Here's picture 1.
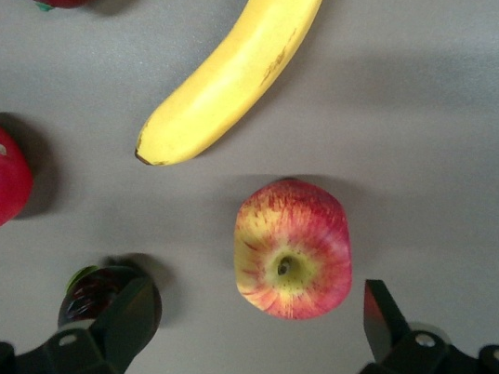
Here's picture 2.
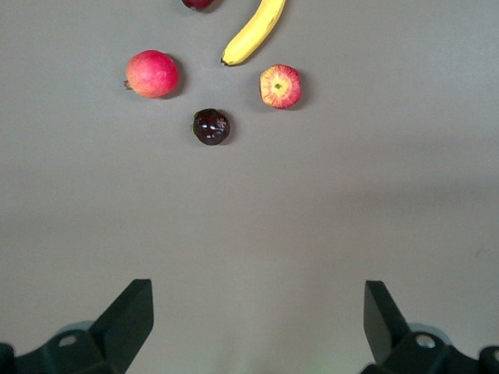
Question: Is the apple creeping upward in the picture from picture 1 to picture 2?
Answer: yes

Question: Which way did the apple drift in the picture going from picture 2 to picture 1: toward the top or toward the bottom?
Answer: toward the bottom

